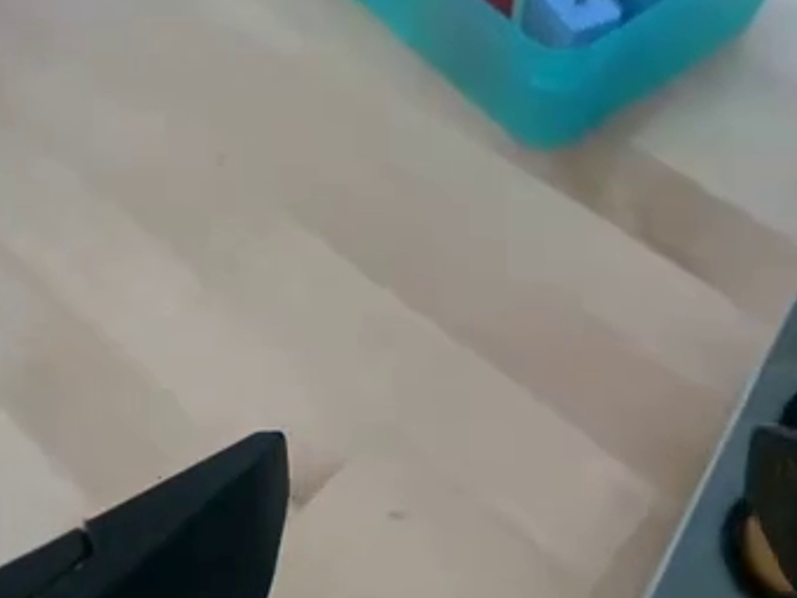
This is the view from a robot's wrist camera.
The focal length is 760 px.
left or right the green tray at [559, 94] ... right
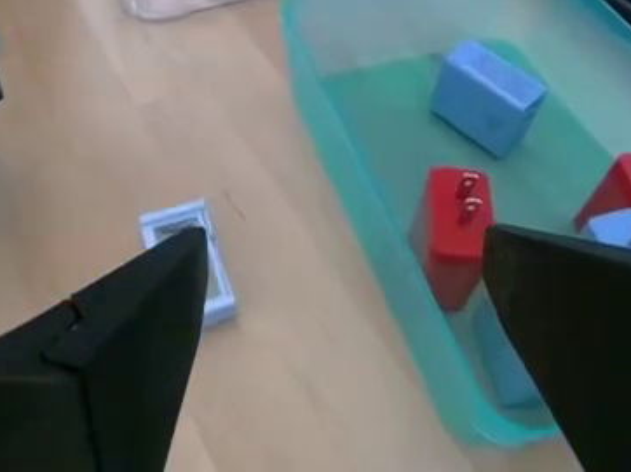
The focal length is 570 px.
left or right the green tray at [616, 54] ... right
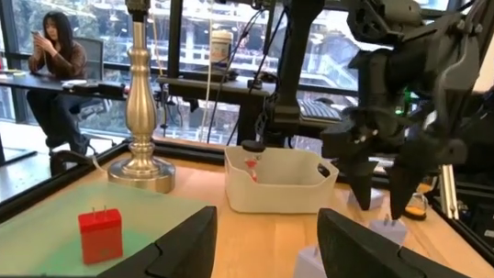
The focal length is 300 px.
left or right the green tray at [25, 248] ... left
